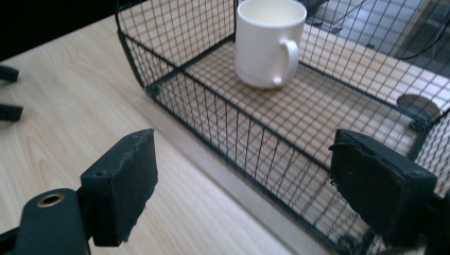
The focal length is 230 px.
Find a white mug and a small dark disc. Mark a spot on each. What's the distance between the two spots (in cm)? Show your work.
White mug: pixel (267, 44), depth ~ 25.8 cm
Small dark disc: pixel (419, 106), depth ~ 30.0 cm
Offset across the image ~ 21.7 cm
Depth offset = 30.0 - 25.8 = 4.2 cm
Total distance = sqrt(offset across the image**2 + depth offset**2) = sqrt(21.7**2 + 4.2**2) = 22.1 cm
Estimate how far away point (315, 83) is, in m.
0.333
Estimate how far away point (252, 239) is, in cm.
21.4
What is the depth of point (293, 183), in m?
0.238
